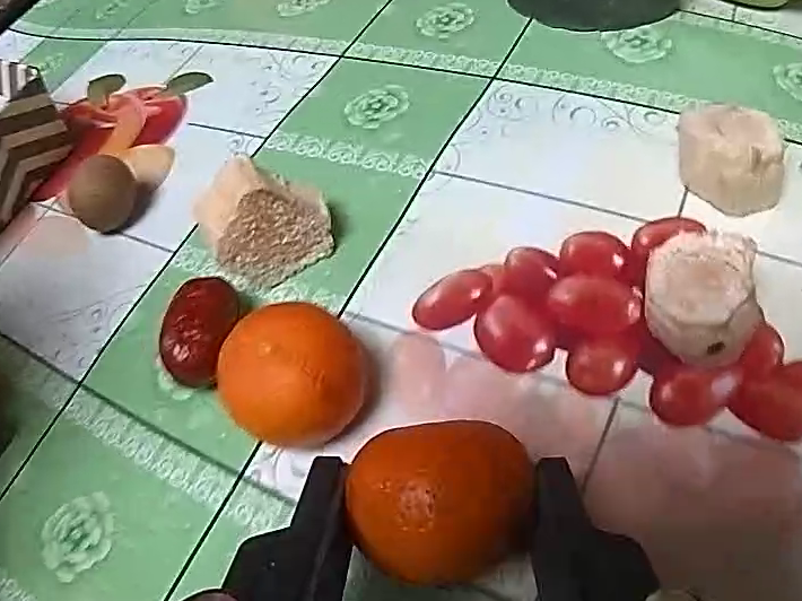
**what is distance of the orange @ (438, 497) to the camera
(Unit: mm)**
The orange @ (438, 497) has a depth from the camera of 105 mm.

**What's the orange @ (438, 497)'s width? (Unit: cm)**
The real-world width of the orange @ (438, 497) is close to 3.0 cm.

